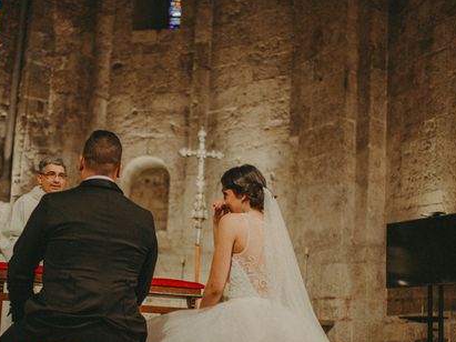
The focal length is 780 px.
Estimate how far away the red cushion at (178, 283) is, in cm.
490.2
